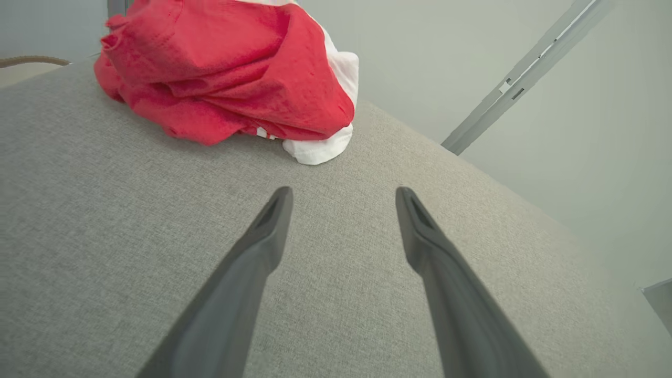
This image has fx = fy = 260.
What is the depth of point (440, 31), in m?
0.628
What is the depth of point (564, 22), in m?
0.568
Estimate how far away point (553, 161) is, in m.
0.769
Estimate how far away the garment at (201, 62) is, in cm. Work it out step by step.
True span: about 18.9 cm
Edge pixels: (100, 43), (357, 93)
Span in pixels = sqrt((357 - 100)^2 + (93 - 43)^2) = 262 px
Distance = focal length * true span / span in pixels = 260 * 18.9 / 262 = 18.8 cm
